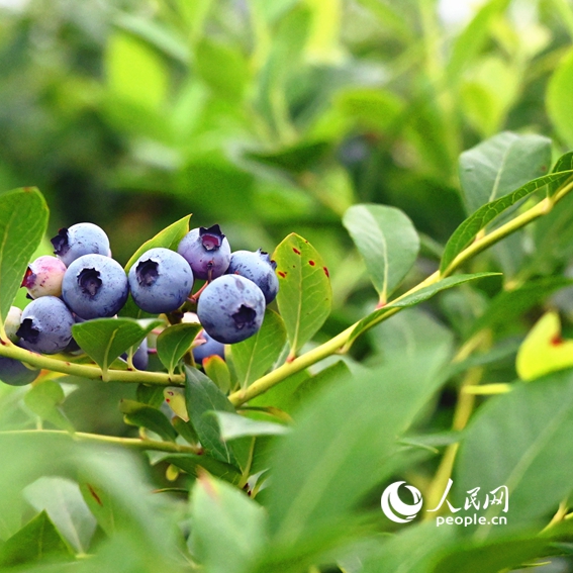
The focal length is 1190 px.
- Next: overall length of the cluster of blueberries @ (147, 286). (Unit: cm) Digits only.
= 6.2
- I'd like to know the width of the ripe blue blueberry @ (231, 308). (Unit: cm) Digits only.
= 1.6
